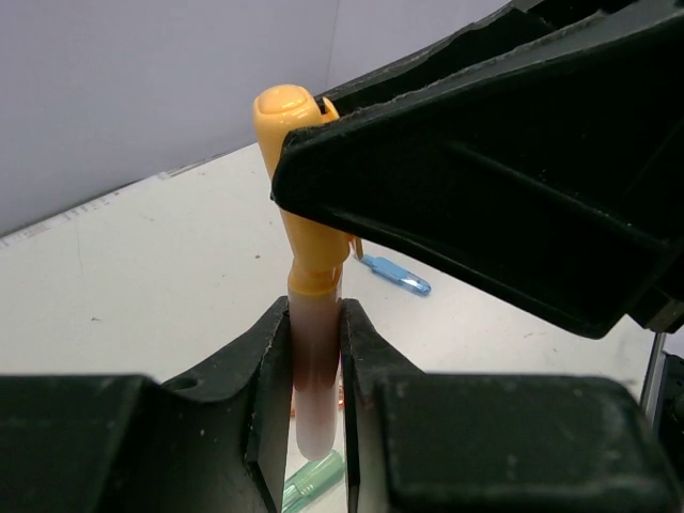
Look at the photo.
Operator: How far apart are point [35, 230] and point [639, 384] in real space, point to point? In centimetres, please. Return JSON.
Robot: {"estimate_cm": 79.9}
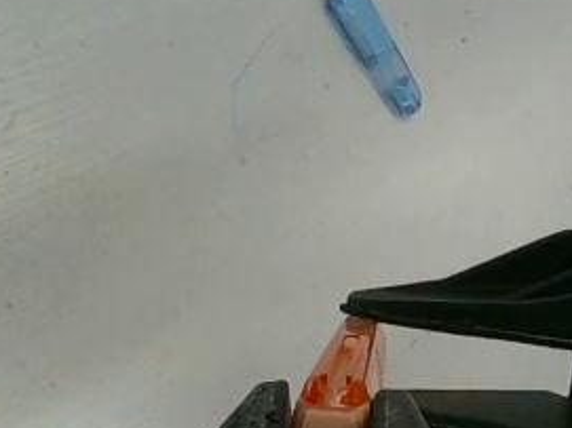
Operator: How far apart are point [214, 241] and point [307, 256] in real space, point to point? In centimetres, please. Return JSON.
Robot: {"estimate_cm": 5.7}
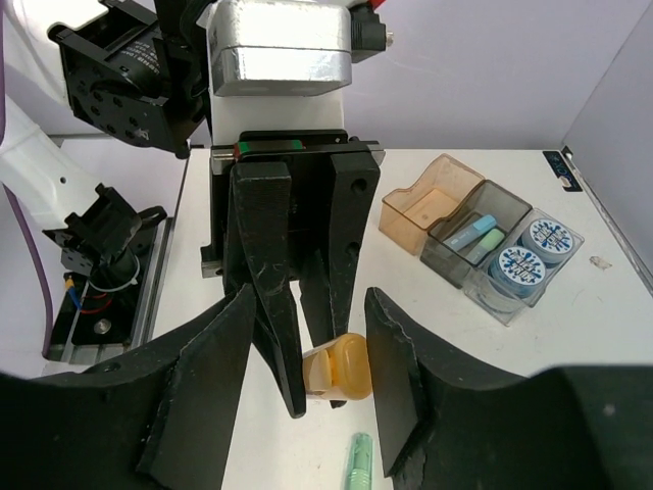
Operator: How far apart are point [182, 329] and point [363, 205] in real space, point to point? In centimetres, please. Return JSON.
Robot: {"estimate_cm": 10.4}
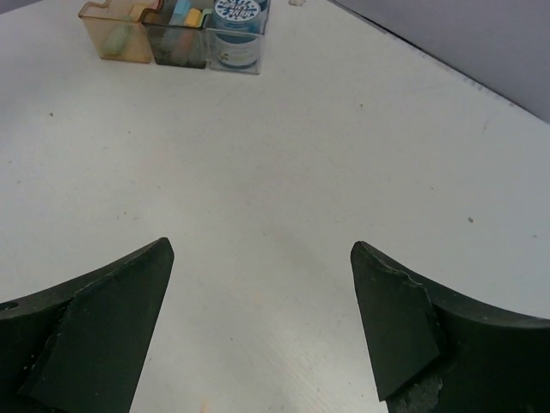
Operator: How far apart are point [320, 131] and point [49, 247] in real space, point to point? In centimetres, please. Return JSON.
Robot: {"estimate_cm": 33.6}
